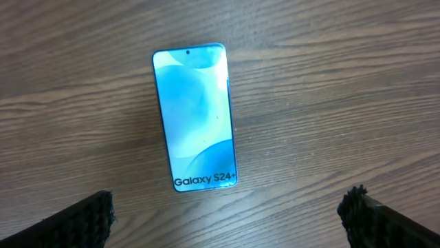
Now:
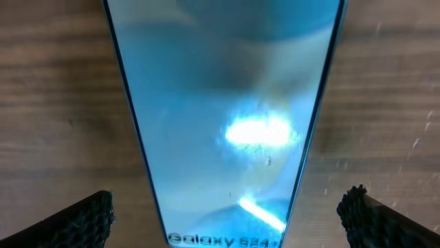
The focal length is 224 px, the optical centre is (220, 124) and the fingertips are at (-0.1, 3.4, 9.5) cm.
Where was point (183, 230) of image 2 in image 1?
[182, 175]
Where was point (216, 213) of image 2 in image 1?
[198, 156]
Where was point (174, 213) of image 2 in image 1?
[178, 160]
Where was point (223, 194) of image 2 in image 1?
[202, 141]
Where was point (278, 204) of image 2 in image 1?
[227, 143]
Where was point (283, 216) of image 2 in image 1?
[232, 152]
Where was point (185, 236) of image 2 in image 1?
[184, 180]
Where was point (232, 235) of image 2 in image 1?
[209, 173]
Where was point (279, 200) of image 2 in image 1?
[227, 140]
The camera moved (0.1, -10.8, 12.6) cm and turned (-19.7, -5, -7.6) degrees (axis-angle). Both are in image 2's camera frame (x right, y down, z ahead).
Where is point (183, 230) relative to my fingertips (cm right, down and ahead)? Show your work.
Same point in image 1: (182, 175)
Lens distortion: small
Without the rotation = (182, 175) rotated by (19.7, 5, 7.6) degrees = (201, 93)
Parallax in y = 93 − 230 = -137 px
Pixels from centre = 93 − 124 = -31 px
Depth = (focal length × move down − pixels from centre × move ahead) / parallax = (224 × (-10.8) − (-31) × 12.6) / (-137) = (-2419.2 − (-390.6)) / (-137) = -2028.6 / (-137) = 14.8 cm
Right of the camera = (x − centre x) × depth / focal length = (183 − 220) × 14.8 / 224 = -2.4 cm
Down from the camera = (y − centre y) × depth / focal length = (230 − 124) × 14.8 / 224 = 7.0 cm
From the fingertips = (right, down, depth) − fingertips = (-2.4, 7.0, 14.8) − (-0.1, 3.4, 9.5) = (-2.3, 3.6, 5.3) cm
Between the fingers? no
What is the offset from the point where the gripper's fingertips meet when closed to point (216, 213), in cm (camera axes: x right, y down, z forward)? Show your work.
Same point in image 1: (198, 156)
Lens distortion: small
Without the rotation = (198, 156) rotated by (19.7, 5, 7.6) degrees = (219, 76)
Parallax in y = 76 − 213 = -137 px
Pixels from centre = 76 − 124 = -48 px
Depth = (focal length × move down − pixels from centre × move ahead) / parallax = (224 × (-10.8) − (-48) × 12.6) / (-137) = (-2419.2 − (-604.8)) / (-137) = -1814.4 / (-137) = 13.2 cm
Right of the camera = (x − centre x) × depth / focal length = (216 − 220) × 13.2 / 224 = -0.2 cm
Down from the camera = (y − centre y) × depth / focal length = (213 − 124) × 13.2 / 224 = 5.2 cm
From the fingertips = (right, down, depth) − fingertips = (-0.2, 5.2, 13.2) − (-0.1, 3.4, 9.5) = (-0.1, 1.8, 3.7) cm
Between the fingers? no
